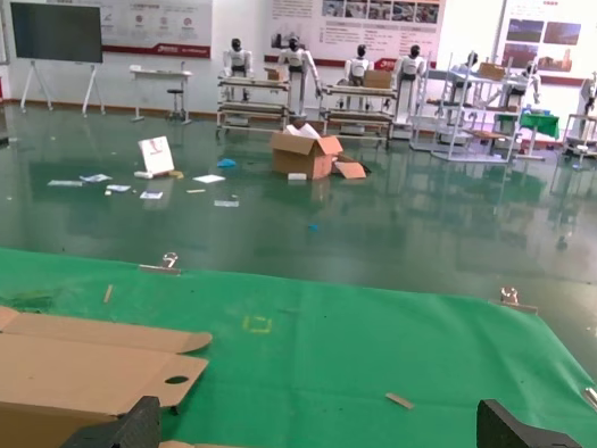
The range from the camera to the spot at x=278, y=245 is 284 centimetres.
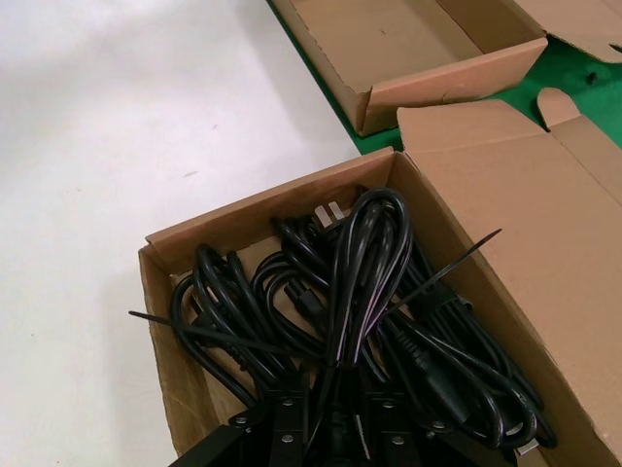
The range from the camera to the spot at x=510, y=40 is 36 centimetres.
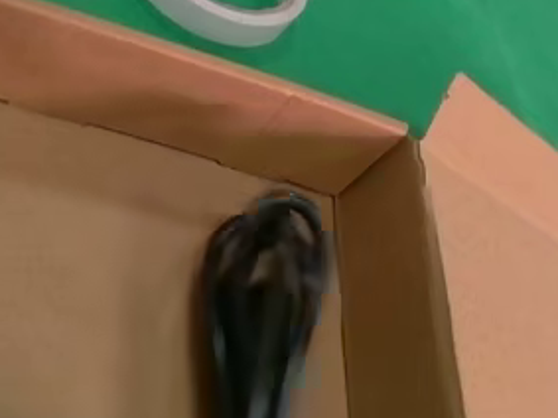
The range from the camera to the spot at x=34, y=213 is 26 centimetres.
